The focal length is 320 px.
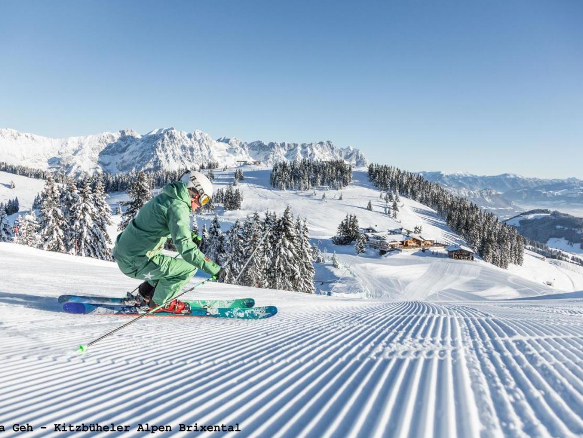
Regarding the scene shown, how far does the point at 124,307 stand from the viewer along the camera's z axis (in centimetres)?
592

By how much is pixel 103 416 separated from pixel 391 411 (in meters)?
2.06

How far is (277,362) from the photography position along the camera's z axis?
341 cm

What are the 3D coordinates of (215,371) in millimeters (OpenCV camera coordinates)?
(-756, 1524, 3130)

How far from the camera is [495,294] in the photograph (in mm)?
40701

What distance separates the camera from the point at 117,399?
8.00 feet

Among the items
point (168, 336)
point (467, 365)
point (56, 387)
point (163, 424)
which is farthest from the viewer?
point (168, 336)

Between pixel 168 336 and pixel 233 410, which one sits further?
pixel 168 336

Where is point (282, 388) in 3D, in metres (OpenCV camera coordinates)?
(-0.08, 1.46, 2.72)

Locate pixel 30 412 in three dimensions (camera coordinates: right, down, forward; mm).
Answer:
(-1842, 1370, 2191)

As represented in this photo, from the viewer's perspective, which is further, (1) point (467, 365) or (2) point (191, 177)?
(2) point (191, 177)

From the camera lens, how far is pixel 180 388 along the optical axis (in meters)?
2.68

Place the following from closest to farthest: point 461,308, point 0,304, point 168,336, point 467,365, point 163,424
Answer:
point 163,424, point 467,365, point 168,336, point 0,304, point 461,308

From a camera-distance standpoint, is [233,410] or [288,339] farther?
[288,339]

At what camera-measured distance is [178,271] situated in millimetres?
5333

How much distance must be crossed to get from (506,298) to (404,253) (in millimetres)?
35161

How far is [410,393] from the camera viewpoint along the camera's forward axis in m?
2.59

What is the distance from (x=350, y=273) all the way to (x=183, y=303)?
4504cm

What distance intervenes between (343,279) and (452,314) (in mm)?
38518

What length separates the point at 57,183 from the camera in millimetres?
33403

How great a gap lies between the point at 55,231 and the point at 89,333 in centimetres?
3362

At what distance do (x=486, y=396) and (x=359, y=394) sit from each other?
99cm

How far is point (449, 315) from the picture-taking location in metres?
7.75
